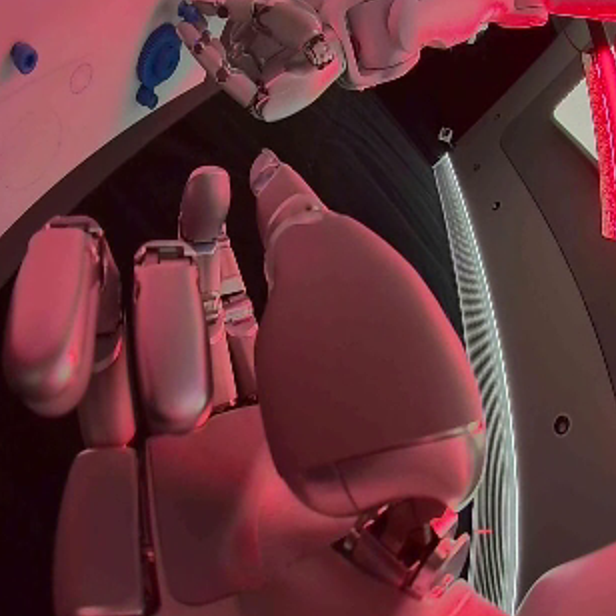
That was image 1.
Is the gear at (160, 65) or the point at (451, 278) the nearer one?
the gear at (160, 65)
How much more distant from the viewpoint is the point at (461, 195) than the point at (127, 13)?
~2.19 metres
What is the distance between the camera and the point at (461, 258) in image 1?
~2.09 metres
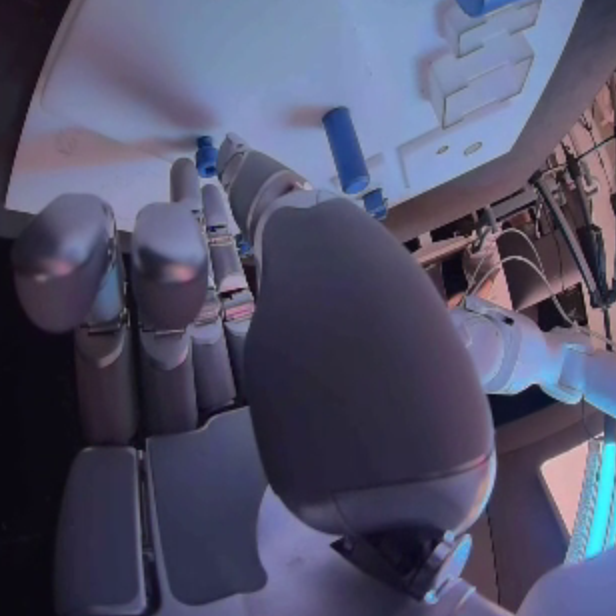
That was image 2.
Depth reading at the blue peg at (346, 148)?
~0.13 metres
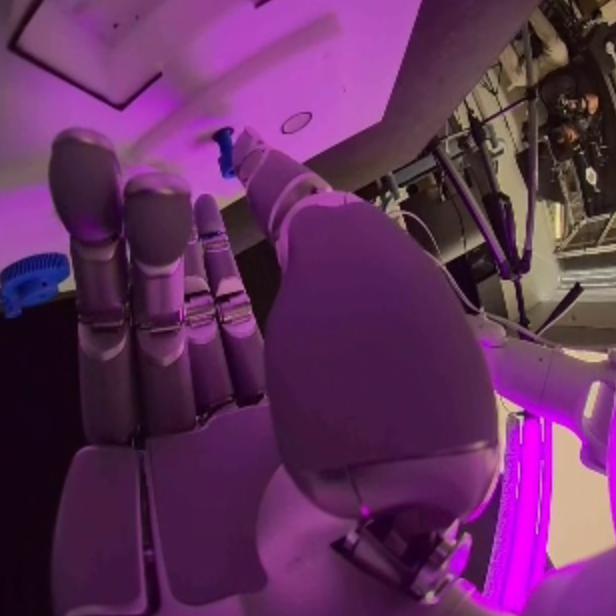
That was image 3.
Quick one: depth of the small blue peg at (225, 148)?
~0.13 metres
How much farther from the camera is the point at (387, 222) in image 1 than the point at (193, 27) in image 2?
1.48 metres
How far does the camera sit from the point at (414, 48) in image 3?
~0.14 metres
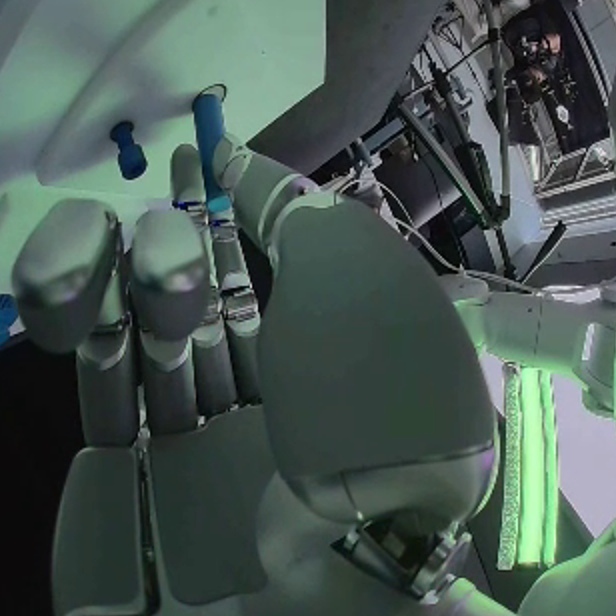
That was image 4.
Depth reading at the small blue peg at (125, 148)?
~0.09 metres
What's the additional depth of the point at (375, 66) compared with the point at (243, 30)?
~0.15 metres
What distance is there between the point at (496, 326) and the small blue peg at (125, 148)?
~0.49 metres
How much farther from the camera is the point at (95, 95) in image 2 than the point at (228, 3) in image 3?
0.03 metres
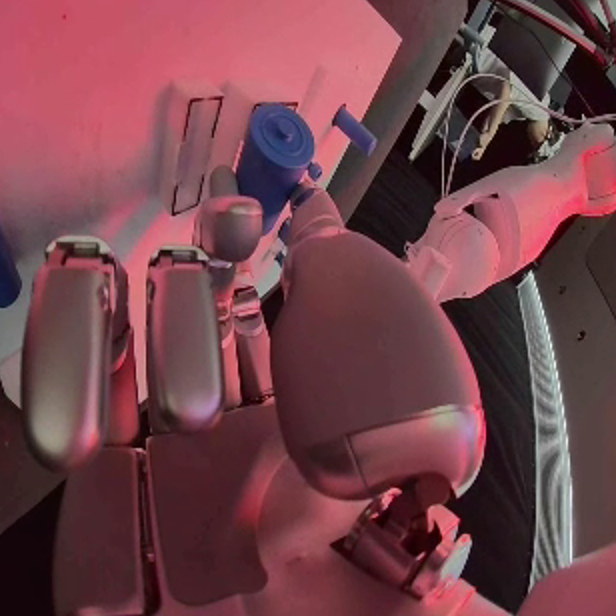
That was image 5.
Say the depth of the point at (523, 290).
~2.45 metres
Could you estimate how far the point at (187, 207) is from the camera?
~0.13 metres
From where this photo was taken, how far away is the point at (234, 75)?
~0.11 metres
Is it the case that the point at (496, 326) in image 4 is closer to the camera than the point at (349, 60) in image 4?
nope
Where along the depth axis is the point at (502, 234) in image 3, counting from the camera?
~0.59 metres
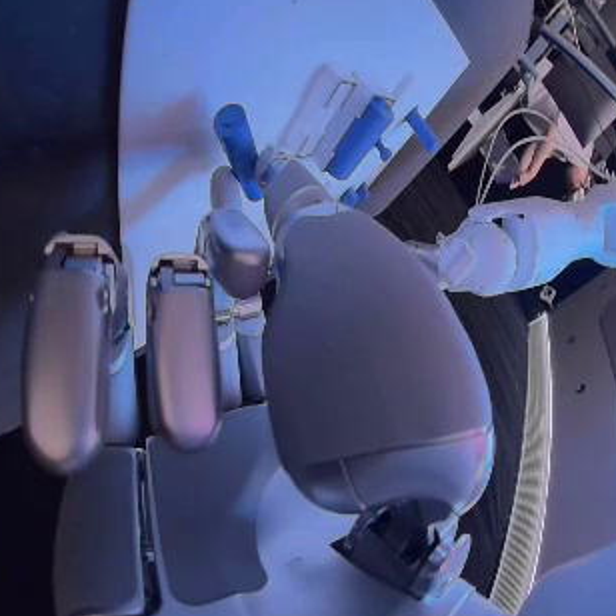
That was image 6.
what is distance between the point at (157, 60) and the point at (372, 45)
~0.14 metres
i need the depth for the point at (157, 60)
~0.07 metres
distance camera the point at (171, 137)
~0.10 metres
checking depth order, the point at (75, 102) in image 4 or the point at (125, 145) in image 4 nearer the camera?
the point at (75, 102) in image 4
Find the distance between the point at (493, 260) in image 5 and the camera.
~0.30 metres
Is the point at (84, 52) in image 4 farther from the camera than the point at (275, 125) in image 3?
nope
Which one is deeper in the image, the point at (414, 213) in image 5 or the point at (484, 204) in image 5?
the point at (414, 213) in image 5
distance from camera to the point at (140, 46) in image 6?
~0.06 metres
